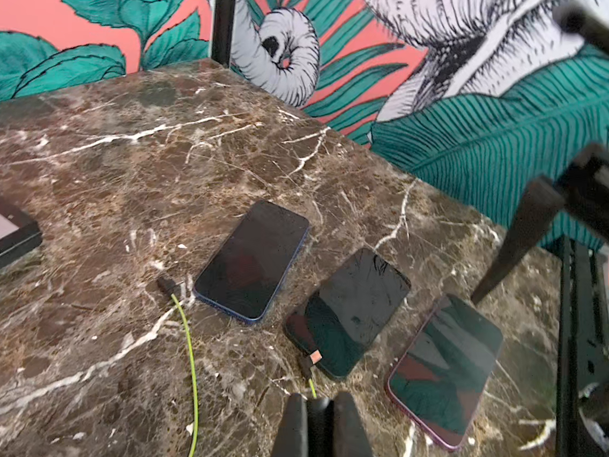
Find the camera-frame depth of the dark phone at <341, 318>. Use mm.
The dark phone at <341, 318> sits about 348 mm away.

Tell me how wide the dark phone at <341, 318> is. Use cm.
Approximately 7.2 cm.

